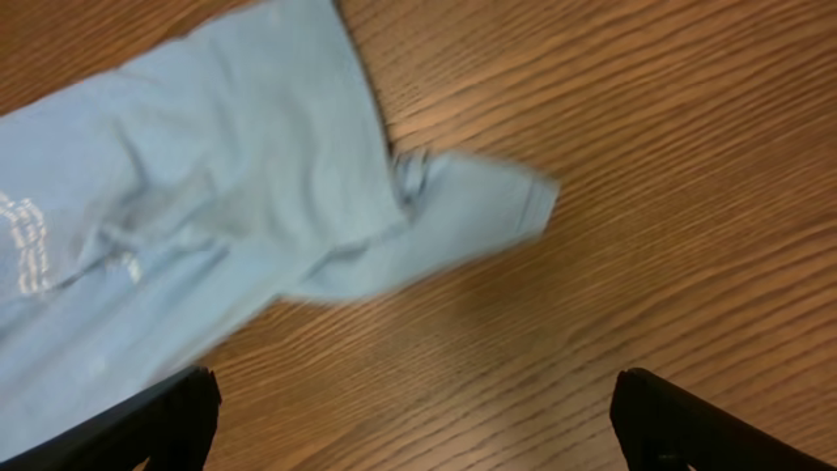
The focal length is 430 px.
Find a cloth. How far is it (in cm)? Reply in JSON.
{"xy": [207, 195], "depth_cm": 27.3}
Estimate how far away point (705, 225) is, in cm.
24.7
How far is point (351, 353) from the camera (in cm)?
27.2
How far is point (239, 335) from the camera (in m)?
0.28
